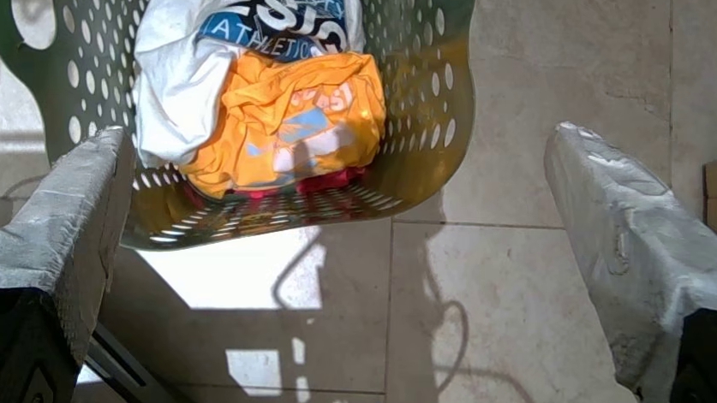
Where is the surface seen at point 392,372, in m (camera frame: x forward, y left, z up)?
(0.667, -0.037, -0.198)

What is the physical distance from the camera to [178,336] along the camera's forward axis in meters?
0.634

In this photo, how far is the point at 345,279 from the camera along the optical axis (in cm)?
65.8

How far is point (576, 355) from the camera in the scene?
2.269 ft

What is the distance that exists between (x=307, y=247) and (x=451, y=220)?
0.565ft

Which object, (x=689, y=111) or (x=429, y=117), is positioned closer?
(x=429, y=117)

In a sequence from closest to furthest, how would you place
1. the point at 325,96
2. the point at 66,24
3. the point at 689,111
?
the point at 66,24 < the point at 325,96 < the point at 689,111

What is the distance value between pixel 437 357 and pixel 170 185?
36.6cm

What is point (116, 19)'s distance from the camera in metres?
0.455

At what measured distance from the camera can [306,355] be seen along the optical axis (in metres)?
0.655

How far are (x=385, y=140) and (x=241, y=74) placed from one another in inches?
6.36

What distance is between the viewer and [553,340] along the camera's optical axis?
68.8 cm

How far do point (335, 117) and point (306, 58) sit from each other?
0.064 meters

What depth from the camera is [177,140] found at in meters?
0.466

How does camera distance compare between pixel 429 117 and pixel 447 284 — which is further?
pixel 447 284

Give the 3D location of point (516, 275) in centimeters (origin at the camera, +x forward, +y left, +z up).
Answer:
(68.2, -18.1, -8.6)

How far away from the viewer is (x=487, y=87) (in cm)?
67.4

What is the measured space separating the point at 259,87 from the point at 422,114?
0.147 m

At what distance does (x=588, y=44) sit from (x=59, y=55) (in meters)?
0.590

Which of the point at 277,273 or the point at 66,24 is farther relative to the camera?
the point at 277,273

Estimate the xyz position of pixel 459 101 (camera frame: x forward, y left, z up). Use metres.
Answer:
(0.379, -0.067, 0.068)

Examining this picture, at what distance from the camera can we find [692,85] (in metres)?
0.705

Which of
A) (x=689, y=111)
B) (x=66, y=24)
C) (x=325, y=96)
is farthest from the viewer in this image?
(x=689, y=111)
